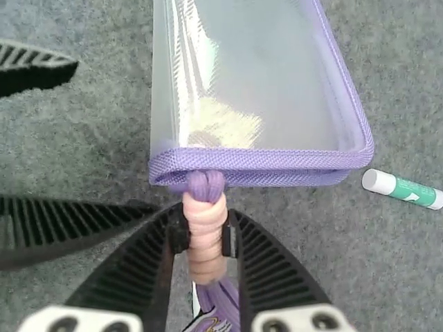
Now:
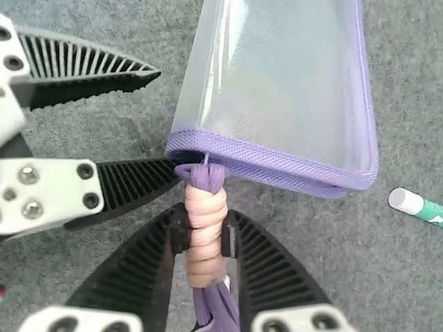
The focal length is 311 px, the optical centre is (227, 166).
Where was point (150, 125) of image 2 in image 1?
[107, 128]
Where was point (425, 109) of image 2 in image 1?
[389, 88]
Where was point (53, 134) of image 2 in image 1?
[6, 146]
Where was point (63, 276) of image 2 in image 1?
[32, 292]
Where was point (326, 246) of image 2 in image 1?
[302, 235]
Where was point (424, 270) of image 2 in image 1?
[407, 250]
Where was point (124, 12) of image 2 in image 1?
[68, 15]
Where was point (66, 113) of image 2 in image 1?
[18, 124]
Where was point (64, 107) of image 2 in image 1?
[16, 118]
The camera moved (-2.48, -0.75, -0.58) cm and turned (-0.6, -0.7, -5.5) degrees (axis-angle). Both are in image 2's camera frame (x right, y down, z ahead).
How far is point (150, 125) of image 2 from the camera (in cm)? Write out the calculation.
Same point in image 1: (107, 128)
Lens distortion: small
Without the rotation = (107, 128) rotated by (0.6, 0.7, 5.5) degrees = (115, 114)
Shift in x = 115 − 150 = -35 px
Pixels from centre = 115 − 227 = -112 px
Depth = (focal length × move right − pixels from centre × move ahead) / shift = (311 × (-2.48) − (-112) × (-0.58)) / (-35) = (-771.28 − 64.96) / (-35) = -836.24 / (-35) = 23.9 cm
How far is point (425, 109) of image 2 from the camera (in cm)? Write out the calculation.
Same point in image 1: (389, 88)
Lens distortion: small
Without the rotation = (389, 88) rotated by (0.6, 0.7, 5.5) degrees = (401, 100)
Shift in x = 401 − 425 = -24 px
Pixels from centre = 401 − 227 = 174 px
Depth = (focal length × move right − pixels from centre × move ahead) / shift = (311 × (-2.48) − 174 × (-0.58)) / (-24) = (-771.28 − (-100.92)) / (-24) = -670.36 / (-24) = 27.9 cm
